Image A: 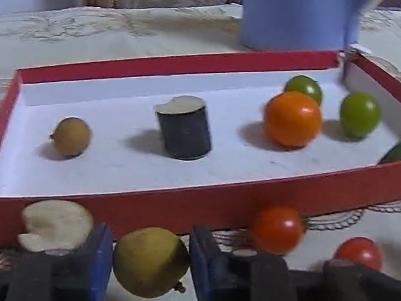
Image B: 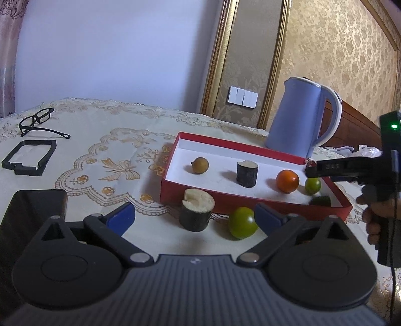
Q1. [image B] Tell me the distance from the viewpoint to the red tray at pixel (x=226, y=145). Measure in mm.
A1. 377 millimeters.

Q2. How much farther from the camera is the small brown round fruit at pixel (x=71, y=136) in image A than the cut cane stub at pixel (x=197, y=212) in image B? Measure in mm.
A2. 118 millimeters.

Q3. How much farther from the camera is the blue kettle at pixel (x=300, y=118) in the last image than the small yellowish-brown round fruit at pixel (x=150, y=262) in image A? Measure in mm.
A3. 296 millimeters.

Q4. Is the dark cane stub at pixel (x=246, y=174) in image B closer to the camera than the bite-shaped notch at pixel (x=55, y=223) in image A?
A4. No.

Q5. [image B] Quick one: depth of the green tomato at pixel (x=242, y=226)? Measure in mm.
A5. 177 millimeters.

